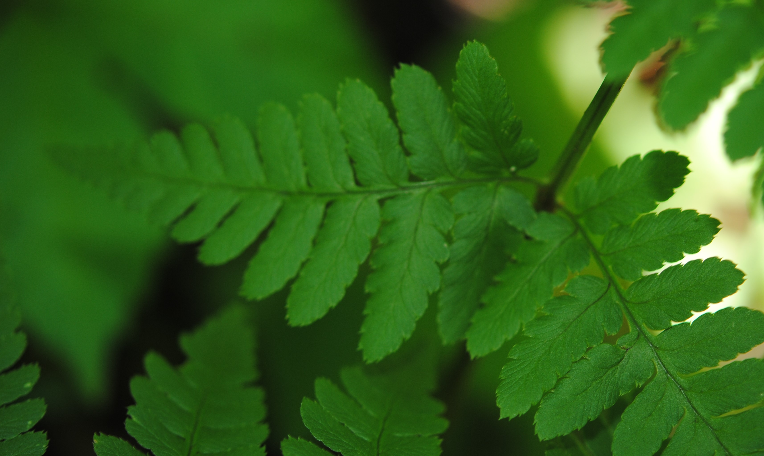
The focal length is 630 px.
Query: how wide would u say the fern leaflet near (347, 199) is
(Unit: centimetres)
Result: ~4.6 centimeters.
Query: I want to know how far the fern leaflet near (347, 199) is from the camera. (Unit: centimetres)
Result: ~10.6 centimeters.
